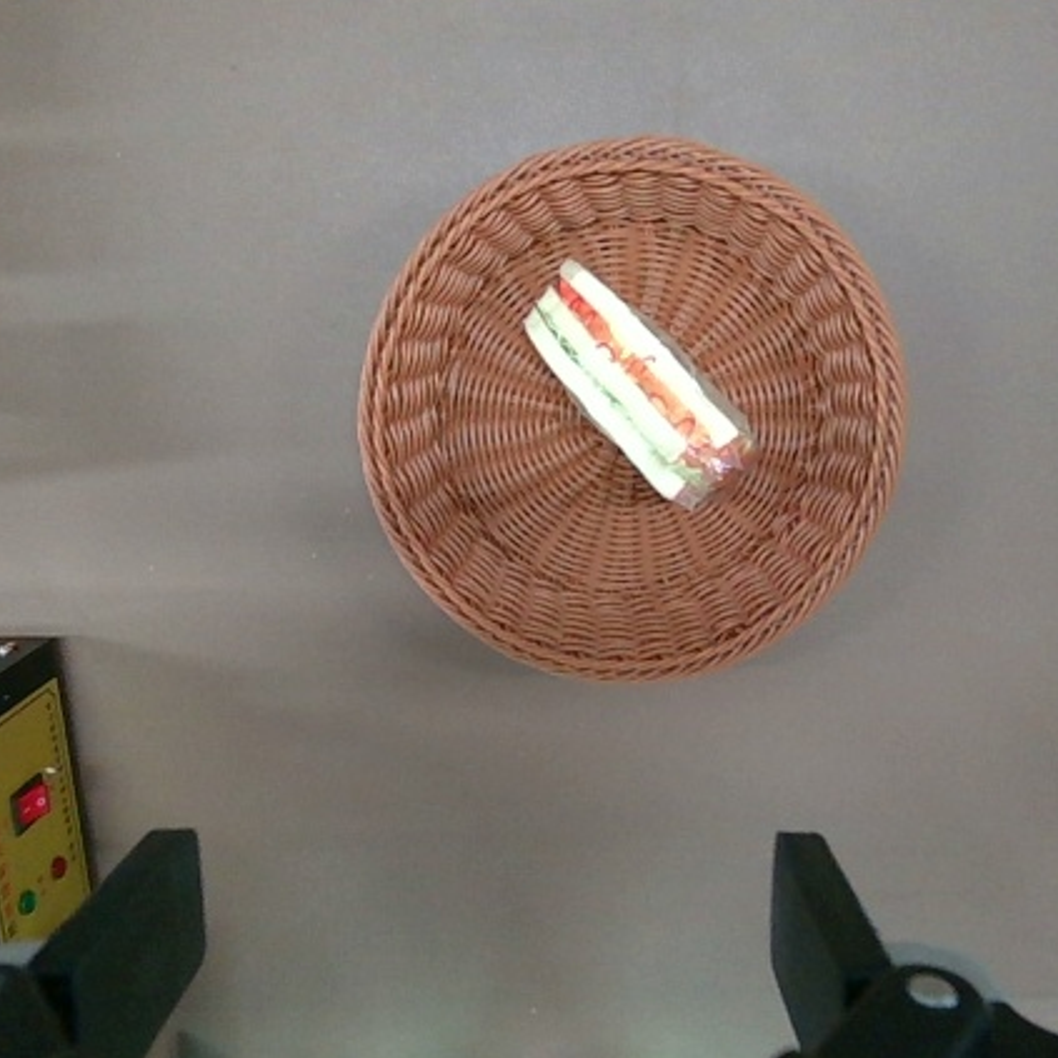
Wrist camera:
### Which would take fewer copies to span the length of a table: the round reddish-brown basket at (x=486, y=551) or the sandwich?
the round reddish-brown basket

### To fill a windowsill from end to end, which would you need a smaller number of, the round reddish-brown basket at (x=486, y=551) or the sandwich?
the round reddish-brown basket

